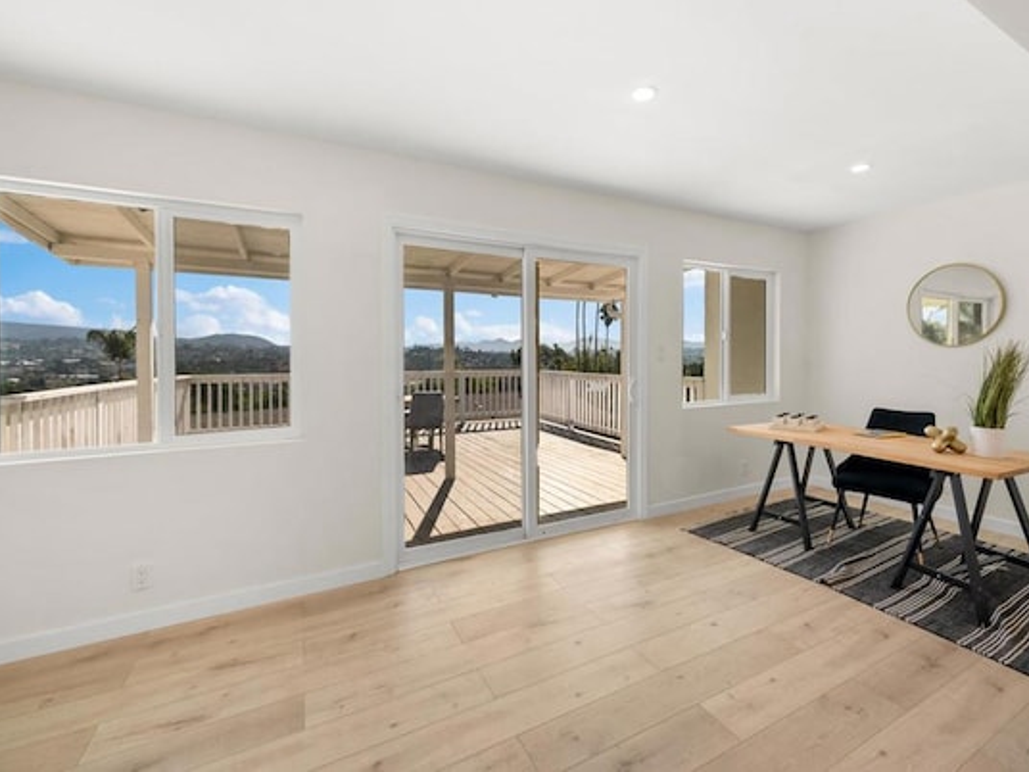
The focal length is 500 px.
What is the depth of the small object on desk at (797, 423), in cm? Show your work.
Opposite edges: (770, 423), (824, 425)
Physical size ≈ 37.8 cm
Size in pixels = √((824 − 770)² + (425 − 423)²) = 54 px
Distance from the camera = focal length × physical size ÷ size in pixels = 500 × 37.8 ÷ 54 = 350.0 cm
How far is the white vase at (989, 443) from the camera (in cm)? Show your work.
Opposite edges: (969, 446), (1005, 446)
Physical size ≈ 18.2 cm
Size in pixels = 1005 − 969 = 36 px
Distance from the camera = focal length × physical size ÷ size in pixels = 500 × 18.2 ÷ 36 = 252.8 cm
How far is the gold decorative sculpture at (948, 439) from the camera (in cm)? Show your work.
Opposite edges: (924, 429), (967, 449)
Physical size ≈ 25.2 cm
Size in pixels = √((967 − 924)² + (449 − 429)²) = 47 px
Distance from the camera = focal length × physical size ÷ size in pixels = 500 × 25.2 ÷ 47 = 268.1 cm
